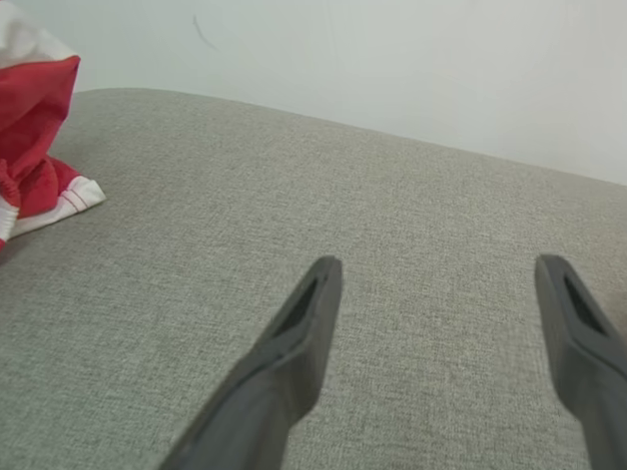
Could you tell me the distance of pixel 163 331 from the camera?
0.215 metres

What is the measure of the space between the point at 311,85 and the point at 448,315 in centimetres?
42.5

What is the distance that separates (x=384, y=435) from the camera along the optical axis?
0.586 ft

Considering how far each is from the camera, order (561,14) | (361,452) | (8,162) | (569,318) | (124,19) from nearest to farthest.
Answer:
1. (569,318)
2. (361,452)
3. (8,162)
4. (561,14)
5. (124,19)

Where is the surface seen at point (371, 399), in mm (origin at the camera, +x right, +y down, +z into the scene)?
(22, 64, 190)

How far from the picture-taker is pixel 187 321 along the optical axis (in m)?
0.219

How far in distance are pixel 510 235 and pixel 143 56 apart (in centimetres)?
50.6

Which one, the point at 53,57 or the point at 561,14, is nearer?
the point at 53,57

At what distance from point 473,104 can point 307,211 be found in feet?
1.143

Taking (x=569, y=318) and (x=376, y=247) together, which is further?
(x=376, y=247)

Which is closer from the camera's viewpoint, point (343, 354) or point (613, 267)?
point (343, 354)

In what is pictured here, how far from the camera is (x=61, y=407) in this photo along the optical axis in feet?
0.621

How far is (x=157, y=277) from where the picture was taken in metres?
0.240

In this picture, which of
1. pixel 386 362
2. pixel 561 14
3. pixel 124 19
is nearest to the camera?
pixel 386 362

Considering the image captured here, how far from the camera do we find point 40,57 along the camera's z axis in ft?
0.850

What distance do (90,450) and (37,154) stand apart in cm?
15.3

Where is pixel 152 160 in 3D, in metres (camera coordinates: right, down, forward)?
(-0.100, -0.048, 0.334)

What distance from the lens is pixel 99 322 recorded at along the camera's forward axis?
0.717 ft

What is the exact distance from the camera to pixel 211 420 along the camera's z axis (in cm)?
7.2

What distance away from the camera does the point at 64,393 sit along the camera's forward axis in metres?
0.194

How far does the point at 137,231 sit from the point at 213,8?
0.393 metres

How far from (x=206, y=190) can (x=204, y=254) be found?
6.2 cm

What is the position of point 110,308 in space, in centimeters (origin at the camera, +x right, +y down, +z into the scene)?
(-8.3, 3.0, 22.5)
